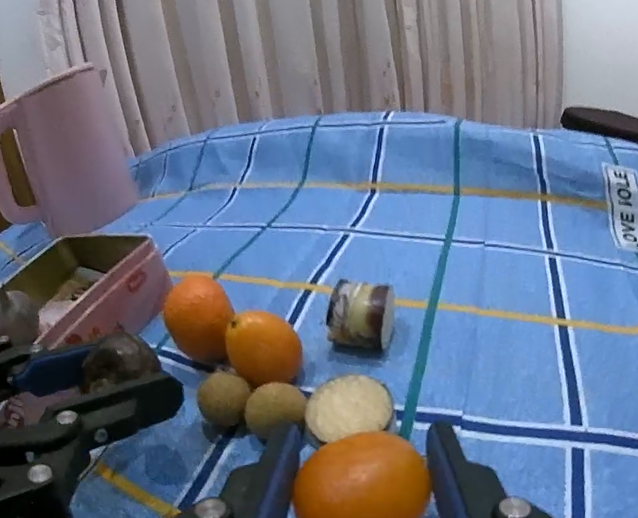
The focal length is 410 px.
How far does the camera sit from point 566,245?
26.1 centimetres

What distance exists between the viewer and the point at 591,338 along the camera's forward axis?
0.18 metres

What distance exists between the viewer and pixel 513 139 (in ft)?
1.09

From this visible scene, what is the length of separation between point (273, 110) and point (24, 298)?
1.16m

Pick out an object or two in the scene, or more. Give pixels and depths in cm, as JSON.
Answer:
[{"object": "box", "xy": [120, 281], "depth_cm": 24.0}, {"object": "orange", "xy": [363, 495], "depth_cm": 8.7}]

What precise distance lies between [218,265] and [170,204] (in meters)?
0.20

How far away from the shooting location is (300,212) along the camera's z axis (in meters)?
0.37

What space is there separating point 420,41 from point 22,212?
58.14 inches

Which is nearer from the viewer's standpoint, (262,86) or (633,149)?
(633,149)

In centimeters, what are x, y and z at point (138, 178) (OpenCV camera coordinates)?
(-27.0, -12.9, 56.0)

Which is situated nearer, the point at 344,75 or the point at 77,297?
the point at 77,297

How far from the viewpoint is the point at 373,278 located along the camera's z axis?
25.7cm

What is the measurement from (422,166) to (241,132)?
0.779 feet

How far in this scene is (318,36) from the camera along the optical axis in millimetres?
1229

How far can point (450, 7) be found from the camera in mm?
1436

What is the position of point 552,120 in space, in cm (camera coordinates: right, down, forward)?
(136.0, -89.9, 205.4)

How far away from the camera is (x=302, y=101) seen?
1.31 metres
